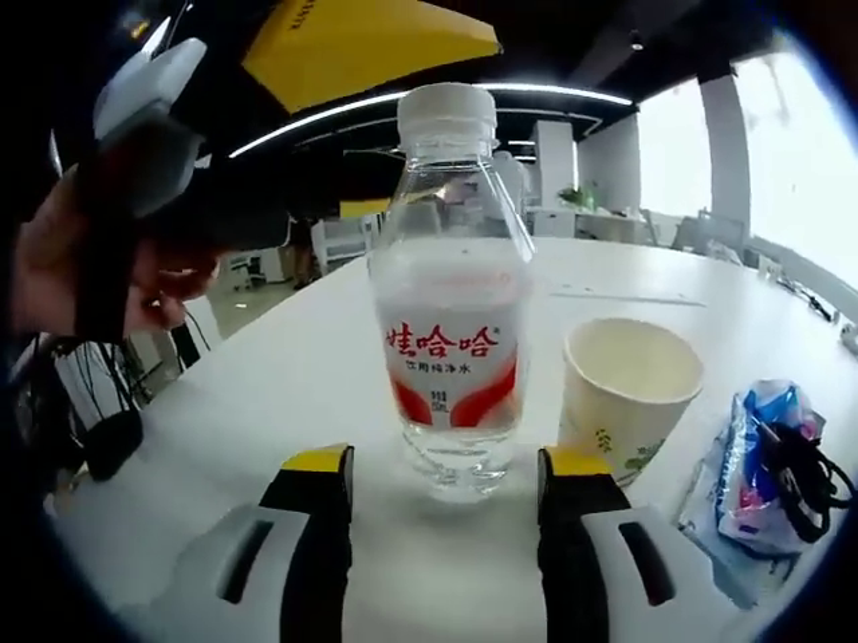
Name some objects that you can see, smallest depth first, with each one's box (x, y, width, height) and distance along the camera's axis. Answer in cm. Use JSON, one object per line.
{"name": "clear plastic water bottle", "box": [369, 83, 165, 419], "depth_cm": 7.2}
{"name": "white paper cup", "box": [559, 319, 145, 167], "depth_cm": 12.2}
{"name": "green potted plant", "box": [558, 185, 28, 21], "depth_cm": 290.9}

